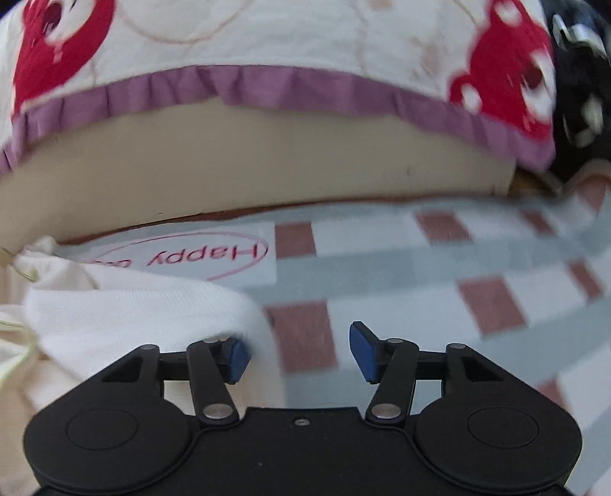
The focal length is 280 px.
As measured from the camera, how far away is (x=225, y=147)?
32.1 centimetres

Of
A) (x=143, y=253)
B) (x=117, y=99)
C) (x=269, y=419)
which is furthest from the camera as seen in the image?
(x=143, y=253)

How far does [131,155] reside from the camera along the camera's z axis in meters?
0.308

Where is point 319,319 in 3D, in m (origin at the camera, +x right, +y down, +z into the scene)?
(0.017, 0.047, 0.244)

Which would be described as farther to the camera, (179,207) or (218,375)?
(179,207)

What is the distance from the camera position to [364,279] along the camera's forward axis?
0.893 ft

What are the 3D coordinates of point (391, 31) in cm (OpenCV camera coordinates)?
(10.4, -26.6, 22.7)

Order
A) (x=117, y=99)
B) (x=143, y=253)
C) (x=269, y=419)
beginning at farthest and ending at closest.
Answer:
(x=143, y=253)
(x=117, y=99)
(x=269, y=419)

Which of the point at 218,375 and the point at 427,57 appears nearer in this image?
the point at 218,375

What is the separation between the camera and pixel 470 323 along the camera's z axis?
0.736 ft

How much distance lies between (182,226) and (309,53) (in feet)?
0.895

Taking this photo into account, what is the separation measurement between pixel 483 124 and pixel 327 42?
0.228 metres

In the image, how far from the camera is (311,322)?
0.242m

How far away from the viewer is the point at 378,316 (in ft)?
0.788

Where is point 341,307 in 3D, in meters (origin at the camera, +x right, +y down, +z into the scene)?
(0.037, 0.038, 0.250)

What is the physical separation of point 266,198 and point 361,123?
0.529 feet

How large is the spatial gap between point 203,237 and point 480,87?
1.363 feet

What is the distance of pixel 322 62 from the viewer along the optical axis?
248 mm

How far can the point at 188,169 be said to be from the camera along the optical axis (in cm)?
33.5

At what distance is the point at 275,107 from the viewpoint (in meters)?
0.270

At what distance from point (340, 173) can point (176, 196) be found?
228 mm

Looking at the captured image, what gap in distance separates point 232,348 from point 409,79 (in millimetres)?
337
